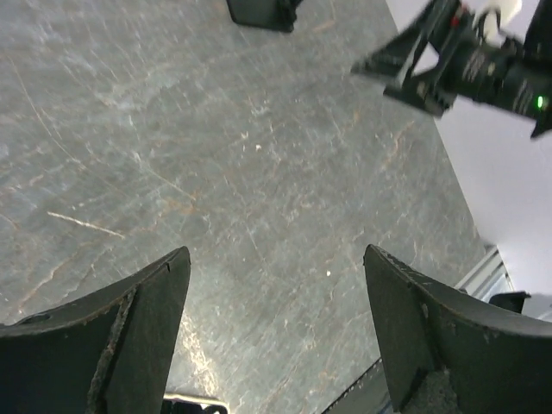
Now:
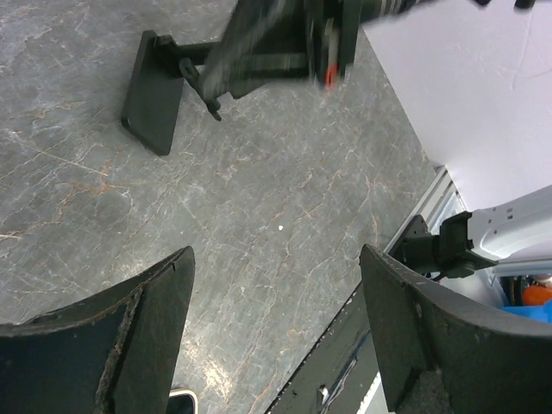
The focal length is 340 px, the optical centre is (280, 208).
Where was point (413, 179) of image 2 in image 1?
[461, 253]
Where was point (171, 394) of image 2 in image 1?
[209, 402]
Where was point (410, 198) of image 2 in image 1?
[457, 271]
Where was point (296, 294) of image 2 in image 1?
[332, 339]
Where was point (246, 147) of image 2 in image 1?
[309, 196]
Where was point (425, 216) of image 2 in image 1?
[470, 291]
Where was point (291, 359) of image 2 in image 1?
[318, 401]
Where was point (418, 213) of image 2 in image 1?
[463, 287]
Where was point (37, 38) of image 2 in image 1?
[168, 87]
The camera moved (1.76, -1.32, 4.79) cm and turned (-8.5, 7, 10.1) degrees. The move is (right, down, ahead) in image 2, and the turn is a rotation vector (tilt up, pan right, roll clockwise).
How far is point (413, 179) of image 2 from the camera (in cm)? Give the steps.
Same point in image 1: (461, 253)
Lens distortion: small
Without the rotation = (461, 253) rotated by (8.5, -7, -10.1) degrees = (411, 174)
Parallax in y = 174 - 179 = -5 px, too small to triangulate
Depth ~ 69.7 cm
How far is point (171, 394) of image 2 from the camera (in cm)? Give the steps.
Same point in image 1: (209, 402)
Lens distortion: small
Without the rotation = (209, 402) rotated by (8.5, -7, -10.1) degrees = (201, 356)
Parallax in y = 356 - 394 = -38 px
Pixels from centre = 356 - 208 = 148 px
Depth = (focal length * move down - pixels from centre * move ahead) / parallax = (340 * (-1.32) - 148 * 4.79) / (-38) = (-448.8 - 708.92) / (-38) = -1157.72 / (-38) = 30.5 cm
